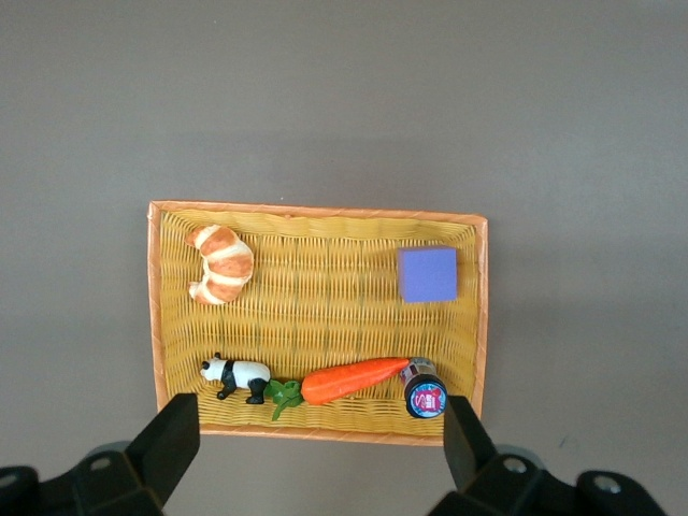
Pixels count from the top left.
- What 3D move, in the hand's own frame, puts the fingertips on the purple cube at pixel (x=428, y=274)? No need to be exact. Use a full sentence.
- Expressed in the hand's own frame, the displacement to the purple cube at pixel (x=428, y=274) is 10 cm right, 2 cm up and 32 cm forward.
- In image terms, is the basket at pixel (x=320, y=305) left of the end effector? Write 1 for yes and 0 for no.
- 1
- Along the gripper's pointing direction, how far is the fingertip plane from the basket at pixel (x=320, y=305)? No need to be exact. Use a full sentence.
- The fingertips would draw level with the basket at pixel (x=320, y=305) after a forward move of 38 cm.
